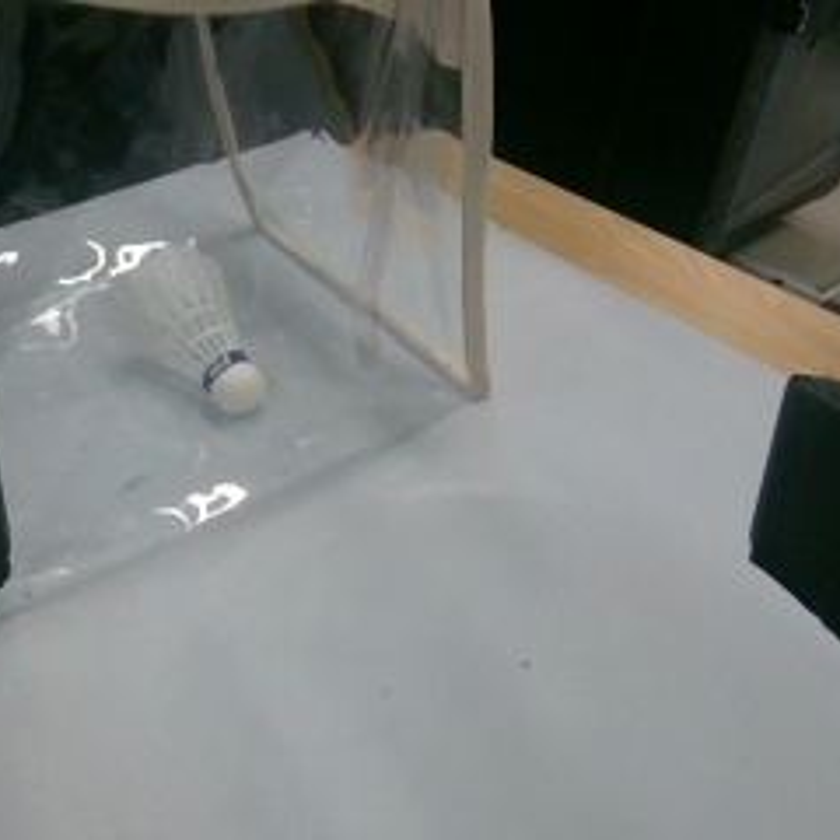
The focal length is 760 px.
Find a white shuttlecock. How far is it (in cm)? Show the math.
Pixel: (197, 323)
Edges: (152, 356), (233, 315)
Apparent size = sqrt((233 - 152)^2 + (356 - 315)^2) = 91 px
Actual size: about 4.5 cm
Distance from the camera = focal length * actual size / apparent size = 760 * 4.5 / 91 = 37.6 cm
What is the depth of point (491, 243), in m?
0.46
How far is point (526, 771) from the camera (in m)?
0.23
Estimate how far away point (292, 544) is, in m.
0.29
